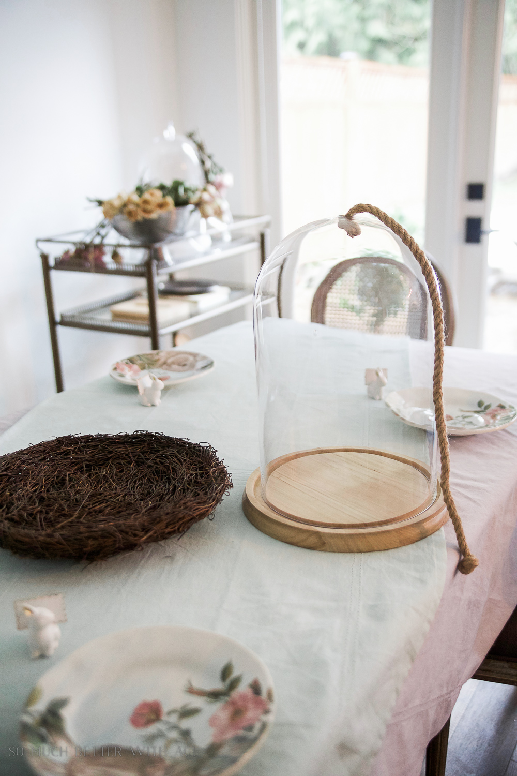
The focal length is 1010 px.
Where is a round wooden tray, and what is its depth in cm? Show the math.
Pixel: (345, 501)
Edges: (243, 497), (444, 504)
Span in the image = sqrt((444 - 243)**2 + (504 - 497)**2) = 201 px
True span ~ 28.6 cm
Distance from the camera = focal length * true span / span in the image = 1010 * 28.6 / 201 = 143.7 cm
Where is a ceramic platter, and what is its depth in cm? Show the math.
Pixel: (162, 366)
Edges: (109, 370), (214, 363)
Span in the image = sqrt((214 - 109)**2 + (370 - 363)**2) = 105 px
True span ~ 21.0 cm
Distance from the camera = focal length * true span / span in the image = 1010 * 21.0 / 105 = 202.0 cm
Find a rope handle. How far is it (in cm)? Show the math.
Pixel: (437, 372)
Edges: (381, 210), (474, 567)
Span in the image = sqrt((474 - 381)**2 + (567 - 210)**2) = 369 px
True span ~ 50.7 cm
Distance from the camera = focal length * true span / span in the image = 1010 * 50.7 / 369 = 138.8 cm
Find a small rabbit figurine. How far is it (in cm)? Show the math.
Pixel: (42, 631)
Edges: (37, 606), (46, 656)
Span in the image = sqrt((46 - 37)**2 + (656 - 606)**2) = 51 px
True span ~ 6.0 cm
Distance from the camera = focal length * true span / span in the image = 1010 * 6.0 / 51 = 118.8 cm
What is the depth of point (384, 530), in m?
1.349
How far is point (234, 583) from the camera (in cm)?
129.2
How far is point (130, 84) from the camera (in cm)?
334.5
